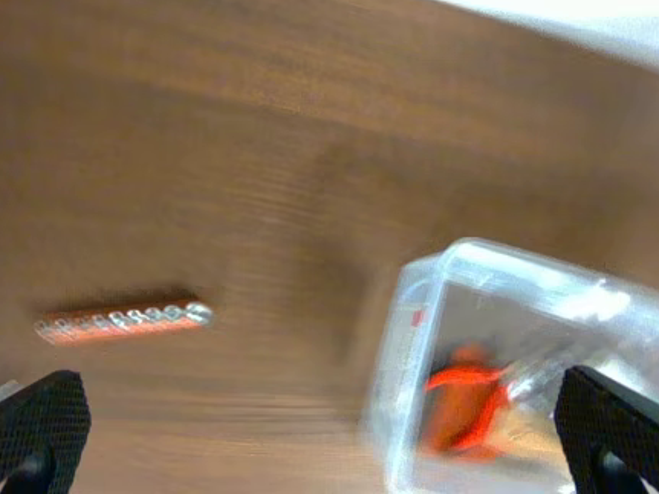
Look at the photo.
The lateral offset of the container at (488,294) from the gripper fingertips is 151 millimetres right.
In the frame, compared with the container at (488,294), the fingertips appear lower.
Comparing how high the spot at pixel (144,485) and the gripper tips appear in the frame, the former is lower.
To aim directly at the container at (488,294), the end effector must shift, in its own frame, down.
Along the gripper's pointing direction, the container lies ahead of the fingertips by 314 millimetres.
